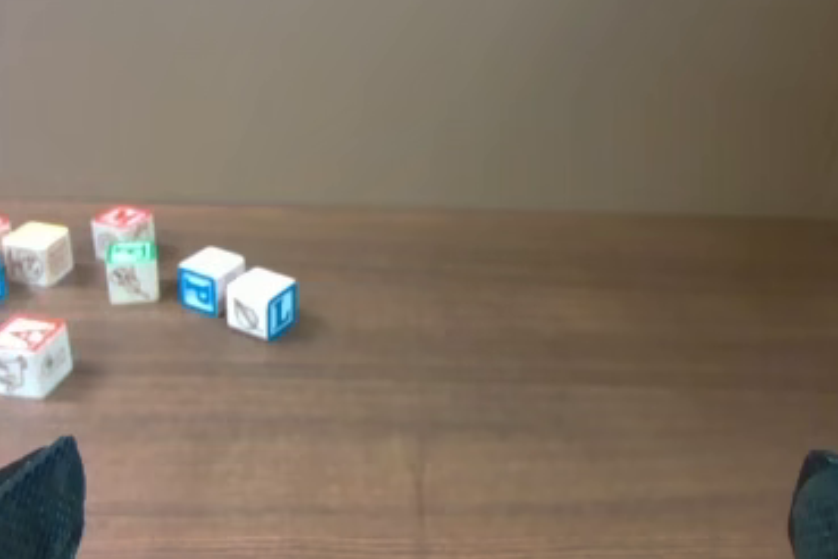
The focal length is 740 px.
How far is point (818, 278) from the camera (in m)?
0.587
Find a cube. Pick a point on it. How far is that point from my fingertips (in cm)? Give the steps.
Where the fingertips would meet: pixel (436, 486), depth ≈ 9.5 cm
Cube: pixel (28, 346), depth ≈ 37.2 cm
Ahead = object depth - fingertip depth = 37.2 - 9.5 = 27.7 cm
Right of the fingertips ≈ -20.8 cm
Down from the fingertips ≈ 3.1 cm
Total distance = sqrt(ahead^2 + right^2 + down^2) = sqrt(27.7^2 + (-20.8)^2 + 3.1^2) = 34.8 cm
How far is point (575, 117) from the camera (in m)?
0.628
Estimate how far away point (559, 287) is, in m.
0.534
